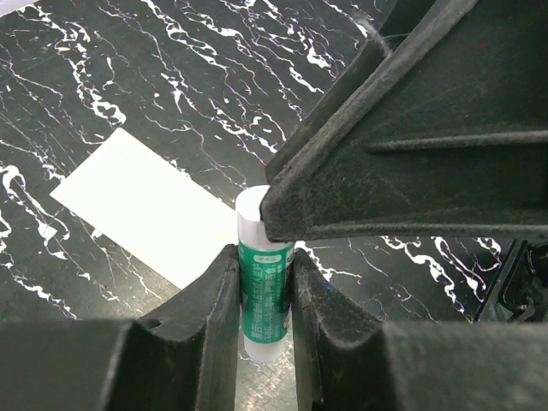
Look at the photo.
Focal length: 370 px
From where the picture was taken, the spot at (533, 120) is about 9 cm away.
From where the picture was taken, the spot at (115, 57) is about 48 cm away.
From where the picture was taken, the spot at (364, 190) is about 10 cm away.
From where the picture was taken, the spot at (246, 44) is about 55 cm away.
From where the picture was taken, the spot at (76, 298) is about 36 cm away.
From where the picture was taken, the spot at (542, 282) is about 53 cm away.
